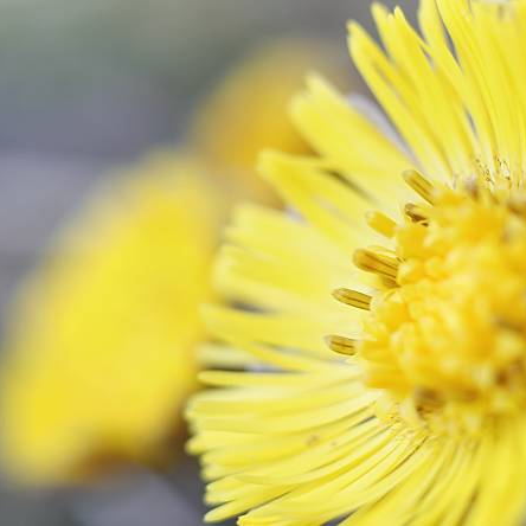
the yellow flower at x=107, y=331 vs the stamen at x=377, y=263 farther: The yellow flower
